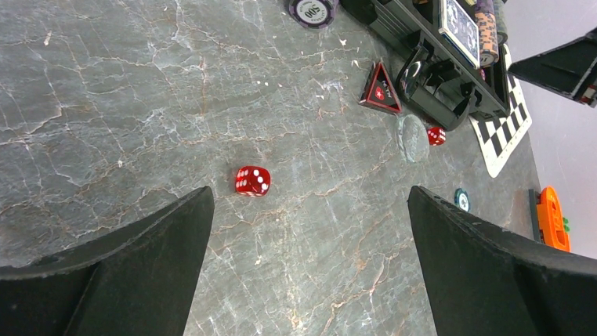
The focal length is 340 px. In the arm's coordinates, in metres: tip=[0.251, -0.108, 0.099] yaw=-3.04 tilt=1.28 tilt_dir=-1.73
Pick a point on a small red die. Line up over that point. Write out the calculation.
Small red die: pixel (252, 178)
Going straight down, the gripper lands at: (215, 213)
Error right in the picture ≈ 0.016 m
Error up in the picture ≈ 0.023 m
Picture right, in the arm's axes = (cos(yaw), sin(yaw)) = (cos(-3.04), sin(-3.04)) = (-0.995, -0.101)
Picture up, in the arm's axes = (-sin(yaw), cos(yaw)) = (0.101, -0.995)
Move = error right × picture right + error up × picture up = 0.016 × (-0.995, -0.101) + 0.023 × (0.101, -0.995) = (-0.014, -0.025) m
Goal = tip + move = (0.251, -0.108) + (-0.014, -0.025) = (0.237, -0.133) m
Distance to move = √((-0.014)² + (-0.025)²) = 0.029 m
Lined up already (within 0.02 m)? 0.029 ≥ 0.02, so no
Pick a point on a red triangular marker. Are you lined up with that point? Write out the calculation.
Red triangular marker: pixel (379, 99)
Going straight down, the gripper lands at: (215, 213)
Error right in the picture ≈ 0.168 m
Error up in the picture ≈ 0.131 m
Picture right, in the arm's axes = (cos(yaw), sin(yaw)) = (cos(-3.04), sin(-3.04)) = (-0.995, -0.101)
Picture up, in the arm's axes = (-sin(yaw), cos(yaw)) = (0.101, -0.995)
Move = error right × picture right + error up × picture up = 0.168 × (-0.995, -0.101) + 0.131 × (0.101, -0.995) = (-0.154, -0.147) m
Goal = tip + move = (0.251, -0.108) + (-0.154, -0.147) = (0.097, -0.255) m
Distance to move = √((-0.154)² + (-0.147)²) = 0.213 m
Lined up (within 0.02 m)? 0.213 ≥ 0.02, so no
